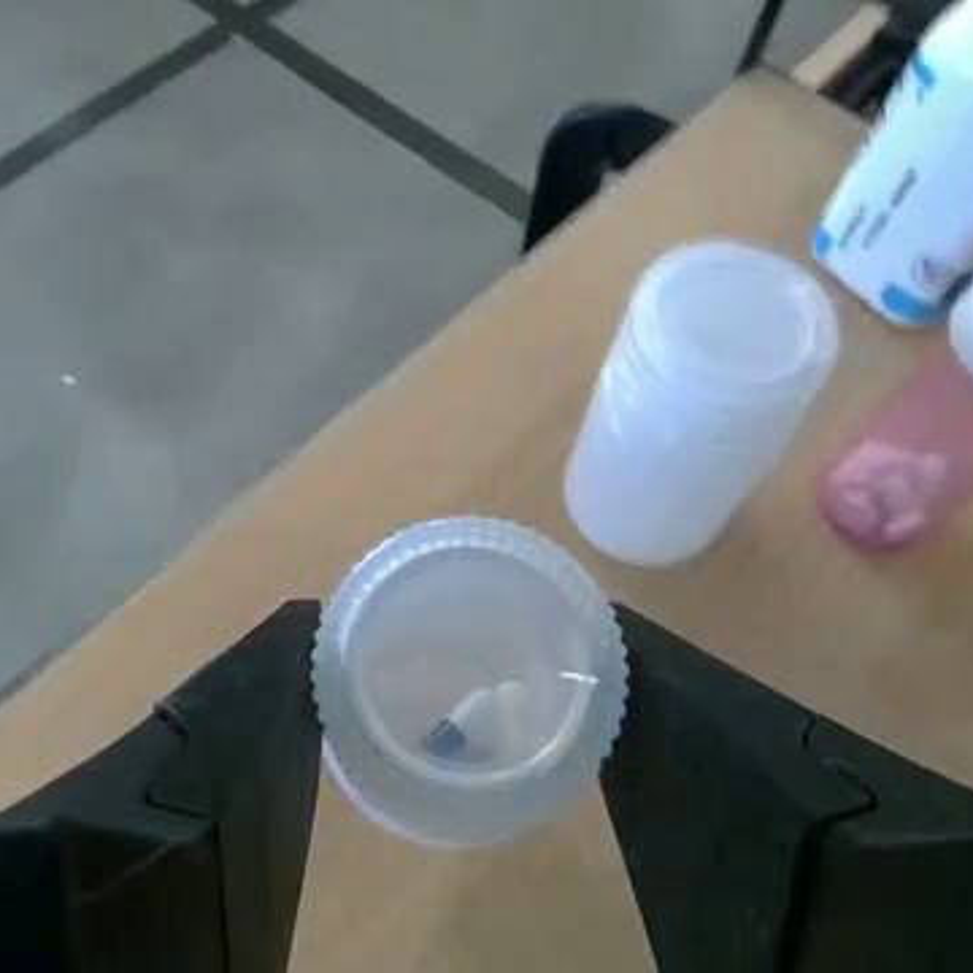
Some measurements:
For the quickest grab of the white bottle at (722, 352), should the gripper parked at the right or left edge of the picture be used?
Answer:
right
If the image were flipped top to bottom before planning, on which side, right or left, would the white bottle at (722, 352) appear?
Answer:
right
